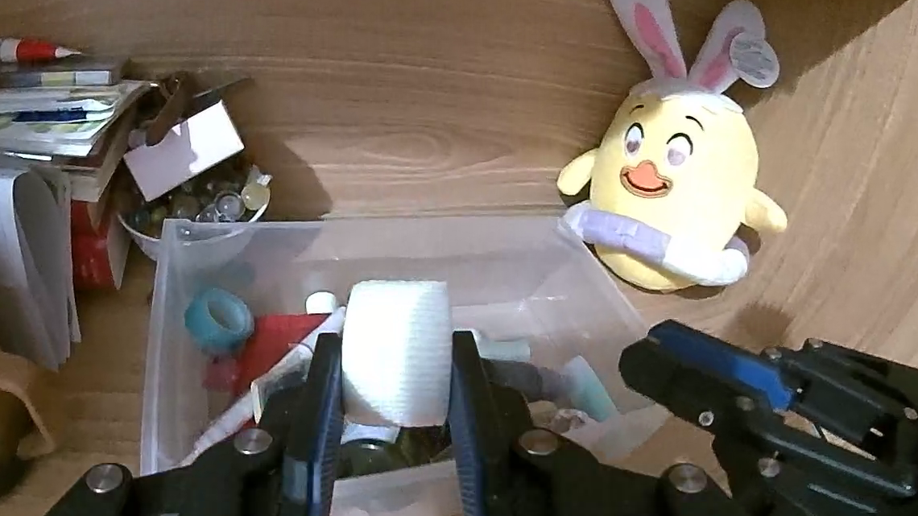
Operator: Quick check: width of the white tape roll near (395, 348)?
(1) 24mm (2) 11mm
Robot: 1
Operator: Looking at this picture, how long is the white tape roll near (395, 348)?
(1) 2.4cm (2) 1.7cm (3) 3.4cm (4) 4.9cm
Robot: 3
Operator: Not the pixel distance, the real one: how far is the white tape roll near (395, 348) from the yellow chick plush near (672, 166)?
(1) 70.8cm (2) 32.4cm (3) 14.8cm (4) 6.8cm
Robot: 2
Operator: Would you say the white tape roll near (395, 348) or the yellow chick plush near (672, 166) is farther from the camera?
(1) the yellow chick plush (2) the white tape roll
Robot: 1
